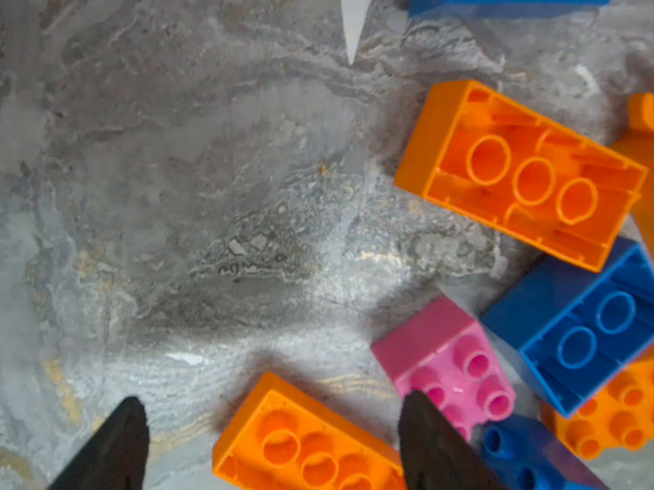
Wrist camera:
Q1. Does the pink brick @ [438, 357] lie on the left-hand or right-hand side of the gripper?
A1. My answer: right.

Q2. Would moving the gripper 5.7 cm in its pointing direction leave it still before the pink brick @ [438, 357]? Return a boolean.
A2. False

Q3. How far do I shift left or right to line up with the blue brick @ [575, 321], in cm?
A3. That's 10.0 cm right.

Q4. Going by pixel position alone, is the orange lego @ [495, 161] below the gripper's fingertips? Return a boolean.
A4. False.

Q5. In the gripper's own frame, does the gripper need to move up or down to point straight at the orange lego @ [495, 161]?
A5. It's up.

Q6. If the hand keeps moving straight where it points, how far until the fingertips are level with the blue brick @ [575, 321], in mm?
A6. 37 mm in the pointing direction.

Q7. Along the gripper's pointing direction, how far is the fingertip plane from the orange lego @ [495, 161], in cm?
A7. 4.3 cm ahead.

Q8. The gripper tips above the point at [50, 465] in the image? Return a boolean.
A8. True.

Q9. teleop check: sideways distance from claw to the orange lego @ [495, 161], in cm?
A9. 6.5 cm right, approximately.

